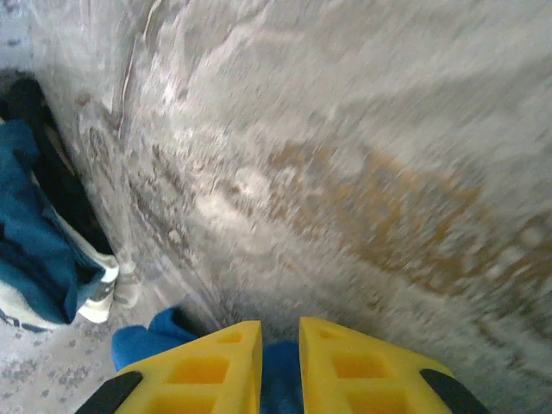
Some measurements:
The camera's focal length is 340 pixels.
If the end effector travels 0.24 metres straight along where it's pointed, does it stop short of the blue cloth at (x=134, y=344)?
No
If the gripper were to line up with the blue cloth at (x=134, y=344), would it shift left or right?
Left
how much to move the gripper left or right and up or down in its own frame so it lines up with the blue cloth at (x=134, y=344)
0.097 metres left; 0.109 metres down
